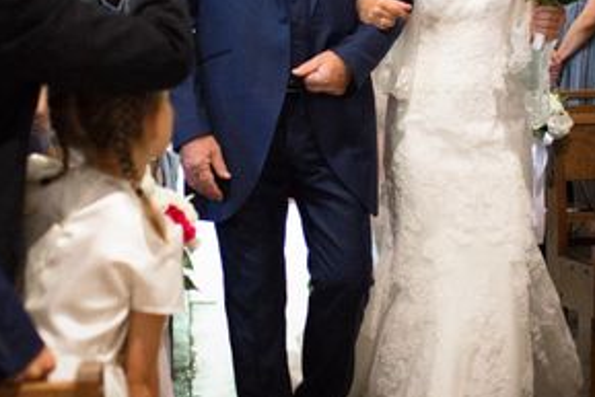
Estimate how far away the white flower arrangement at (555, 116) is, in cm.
498.4
